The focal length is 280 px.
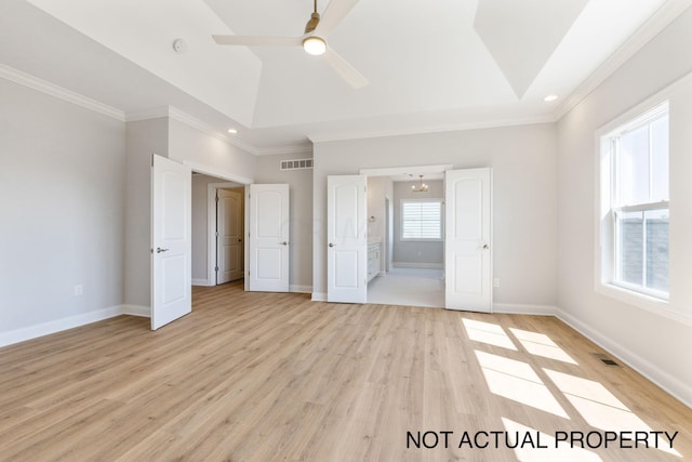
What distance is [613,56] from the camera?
2.59 meters

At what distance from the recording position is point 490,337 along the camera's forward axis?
3225 millimetres

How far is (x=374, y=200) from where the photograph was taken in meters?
7.66

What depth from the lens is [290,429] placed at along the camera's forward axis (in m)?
1.72

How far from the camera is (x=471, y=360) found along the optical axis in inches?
104

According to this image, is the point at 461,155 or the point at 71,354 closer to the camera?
the point at 71,354

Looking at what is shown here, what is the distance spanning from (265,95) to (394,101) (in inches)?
75.2

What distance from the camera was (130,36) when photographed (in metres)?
2.66

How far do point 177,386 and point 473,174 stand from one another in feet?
14.1

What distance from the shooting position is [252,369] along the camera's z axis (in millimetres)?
2463

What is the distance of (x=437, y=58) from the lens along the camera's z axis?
11.3 ft

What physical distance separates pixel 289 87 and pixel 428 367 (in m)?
3.91

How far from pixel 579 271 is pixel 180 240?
518 cm

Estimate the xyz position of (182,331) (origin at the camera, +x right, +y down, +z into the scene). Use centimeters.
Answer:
(-197, 121, 339)

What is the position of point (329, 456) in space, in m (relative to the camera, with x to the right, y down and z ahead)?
(-0.09, 1.20, 1.50)

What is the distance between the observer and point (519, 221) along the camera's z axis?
417 centimetres

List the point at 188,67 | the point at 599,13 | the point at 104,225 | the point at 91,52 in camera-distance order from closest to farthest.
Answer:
the point at 599,13 < the point at 91,52 < the point at 188,67 < the point at 104,225

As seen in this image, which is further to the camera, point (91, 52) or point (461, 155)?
point (461, 155)

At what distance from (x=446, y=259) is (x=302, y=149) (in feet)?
11.1

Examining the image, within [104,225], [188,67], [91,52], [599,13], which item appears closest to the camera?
[599,13]

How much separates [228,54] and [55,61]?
1670 mm

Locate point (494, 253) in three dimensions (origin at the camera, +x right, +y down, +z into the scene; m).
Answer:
(2.24, 0.34, 4.26)
